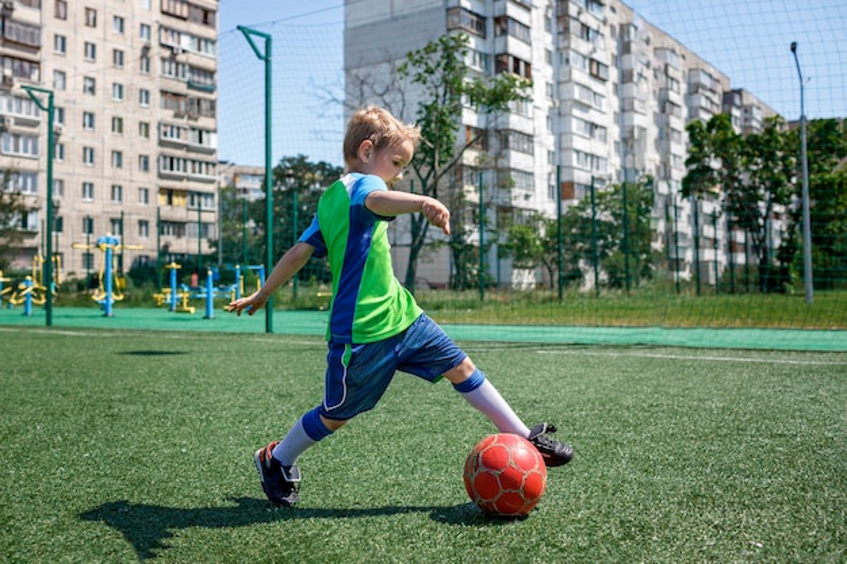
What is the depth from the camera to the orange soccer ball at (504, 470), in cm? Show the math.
Edge pixels: (462, 476), (547, 476)
Physical size parallel to the image plane ≈ 28.9 cm
Size in pixels = 547 - 462 = 85 px
Focal length ≈ 780 px
Distance from the camera = focal length · physical size / size in pixels = 780 · 28.9 / 85 = 265.2 cm
